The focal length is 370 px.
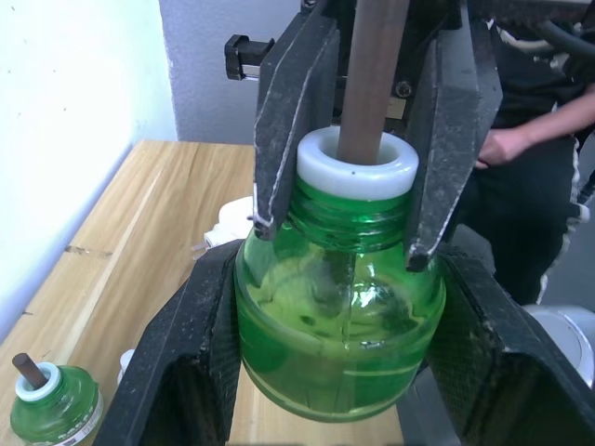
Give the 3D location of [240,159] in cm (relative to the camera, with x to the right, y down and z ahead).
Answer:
(-7.1, -7.7, 48.5)

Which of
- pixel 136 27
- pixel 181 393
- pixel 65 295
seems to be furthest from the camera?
pixel 136 27

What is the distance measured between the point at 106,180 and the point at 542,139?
0.937 metres

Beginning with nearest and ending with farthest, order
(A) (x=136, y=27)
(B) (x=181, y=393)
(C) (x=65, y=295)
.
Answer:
(B) (x=181, y=393) → (C) (x=65, y=295) → (A) (x=136, y=27)

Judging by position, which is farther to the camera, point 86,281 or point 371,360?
point 86,281

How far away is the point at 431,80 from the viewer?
71mm

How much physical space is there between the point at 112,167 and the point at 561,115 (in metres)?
0.958

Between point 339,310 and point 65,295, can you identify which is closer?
point 339,310

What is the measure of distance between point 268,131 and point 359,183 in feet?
0.066

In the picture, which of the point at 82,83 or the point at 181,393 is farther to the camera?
the point at 82,83

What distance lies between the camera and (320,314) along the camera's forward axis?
0.065 m

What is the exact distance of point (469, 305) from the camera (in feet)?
0.216

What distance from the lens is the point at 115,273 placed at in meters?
0.319

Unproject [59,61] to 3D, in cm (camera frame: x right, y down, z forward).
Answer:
(-22.1, -14.6, 34.6)

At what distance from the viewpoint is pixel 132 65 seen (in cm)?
50.2

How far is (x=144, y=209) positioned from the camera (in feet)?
1.282

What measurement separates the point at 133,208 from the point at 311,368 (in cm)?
36.9

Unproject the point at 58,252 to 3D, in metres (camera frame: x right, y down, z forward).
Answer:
(-0.224, 0.033, 0.349)

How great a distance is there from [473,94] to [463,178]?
1.8cm

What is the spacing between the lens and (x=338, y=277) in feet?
0.210

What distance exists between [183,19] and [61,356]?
589 millimetres

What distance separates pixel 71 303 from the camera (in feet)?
0.959

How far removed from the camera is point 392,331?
0.066 metres
